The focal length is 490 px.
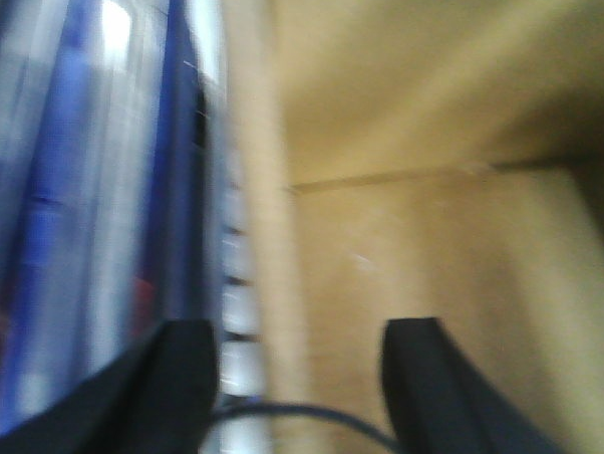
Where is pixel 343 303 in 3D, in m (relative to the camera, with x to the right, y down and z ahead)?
(0.027, 0.050, 0.326)

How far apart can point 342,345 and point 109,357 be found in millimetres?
140

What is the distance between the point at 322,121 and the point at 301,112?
1.5 cm

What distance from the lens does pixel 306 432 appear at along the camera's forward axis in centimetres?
13.9

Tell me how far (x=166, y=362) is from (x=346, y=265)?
24.8cm

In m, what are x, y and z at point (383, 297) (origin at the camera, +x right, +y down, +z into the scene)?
(0.053, 0.046, 0.327)

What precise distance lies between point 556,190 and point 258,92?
0.963 feet

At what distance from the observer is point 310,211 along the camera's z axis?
35.3 centimetres

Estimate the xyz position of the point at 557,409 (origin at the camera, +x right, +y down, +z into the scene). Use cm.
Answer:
(15.6, 11.1, 31.3)

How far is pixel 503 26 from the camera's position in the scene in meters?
0.250

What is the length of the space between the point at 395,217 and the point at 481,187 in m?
0.072

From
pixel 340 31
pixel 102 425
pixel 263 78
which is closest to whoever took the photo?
pixel 102 425

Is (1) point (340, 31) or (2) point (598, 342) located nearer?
(1) point (340, 31)

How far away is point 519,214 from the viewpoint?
367mm

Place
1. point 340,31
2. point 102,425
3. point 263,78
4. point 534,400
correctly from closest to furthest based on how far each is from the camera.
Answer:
point 102,425
point 263,78
point 340,31
point 534,400

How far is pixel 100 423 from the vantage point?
7.3 cm

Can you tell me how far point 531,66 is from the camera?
279mm

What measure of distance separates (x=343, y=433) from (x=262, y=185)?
0.685 feet

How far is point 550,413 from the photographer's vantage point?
1.022ft

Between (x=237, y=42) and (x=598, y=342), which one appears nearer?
(x=237, y=42)

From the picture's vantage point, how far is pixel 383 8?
0.751ft

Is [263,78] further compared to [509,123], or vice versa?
[509,123]

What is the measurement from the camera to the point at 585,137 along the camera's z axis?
0.353 meters
